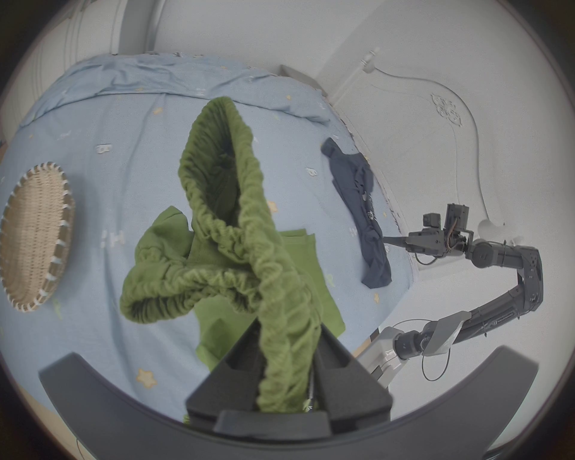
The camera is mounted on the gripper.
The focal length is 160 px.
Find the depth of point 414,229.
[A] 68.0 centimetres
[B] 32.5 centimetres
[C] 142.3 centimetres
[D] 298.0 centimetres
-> A
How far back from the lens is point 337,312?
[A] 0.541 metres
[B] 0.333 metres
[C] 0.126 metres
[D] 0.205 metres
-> B
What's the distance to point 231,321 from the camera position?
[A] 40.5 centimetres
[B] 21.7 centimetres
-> B
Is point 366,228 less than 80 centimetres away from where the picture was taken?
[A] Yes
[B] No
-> A
